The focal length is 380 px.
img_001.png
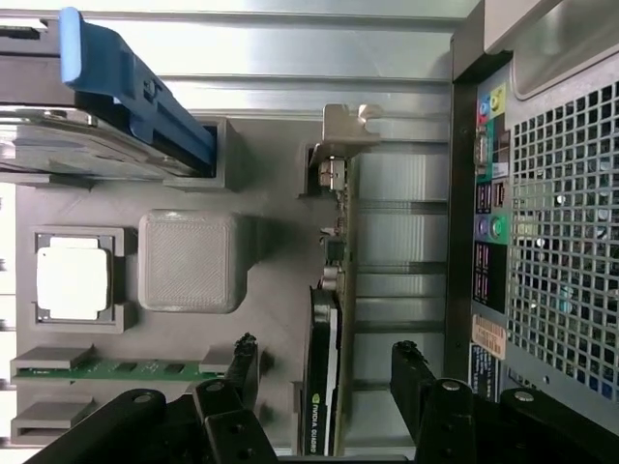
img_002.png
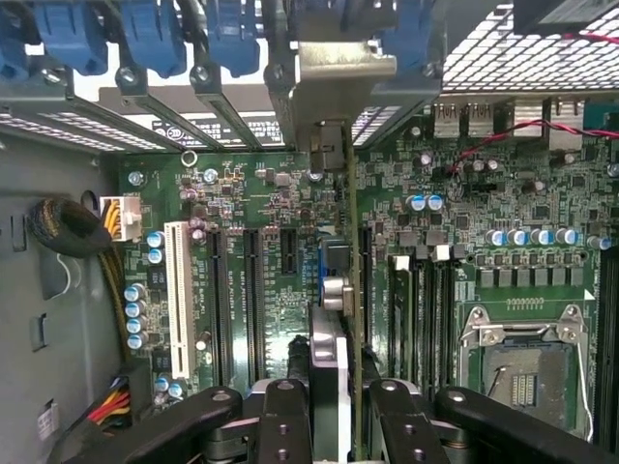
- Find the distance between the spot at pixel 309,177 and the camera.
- About 8.3 inches from the camera.
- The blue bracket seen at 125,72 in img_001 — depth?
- That's 3.8 inches.
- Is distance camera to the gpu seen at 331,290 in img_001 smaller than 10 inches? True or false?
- true
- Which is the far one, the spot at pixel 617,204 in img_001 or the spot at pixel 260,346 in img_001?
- The spot at pixel 260,346 in img_001 is further away.
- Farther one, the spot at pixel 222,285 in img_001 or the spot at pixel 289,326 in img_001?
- the spot at pixel 289,326 in img_001
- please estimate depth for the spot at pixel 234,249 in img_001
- 4.1 inches.
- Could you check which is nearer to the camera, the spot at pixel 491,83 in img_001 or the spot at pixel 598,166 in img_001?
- The spot at pixel 598,166 in img_001 is in front.
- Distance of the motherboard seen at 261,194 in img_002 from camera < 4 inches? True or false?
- false
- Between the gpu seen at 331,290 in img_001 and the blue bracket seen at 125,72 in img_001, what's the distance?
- Best guess: 4.7 inches.
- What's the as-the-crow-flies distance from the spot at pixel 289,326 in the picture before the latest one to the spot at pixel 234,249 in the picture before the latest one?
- Looks like 6.0 inches.
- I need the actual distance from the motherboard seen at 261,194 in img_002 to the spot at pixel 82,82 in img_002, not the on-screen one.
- That's roughly 4.6 inches.
